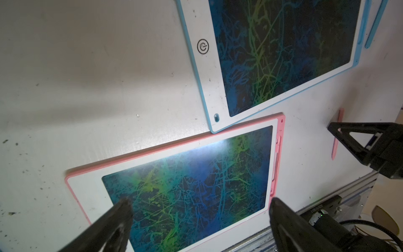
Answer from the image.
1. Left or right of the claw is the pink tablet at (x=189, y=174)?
Left
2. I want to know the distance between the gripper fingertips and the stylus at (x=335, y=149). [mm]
Approx. 379 mm
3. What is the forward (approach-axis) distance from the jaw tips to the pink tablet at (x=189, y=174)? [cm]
Approx. 8.2 cm
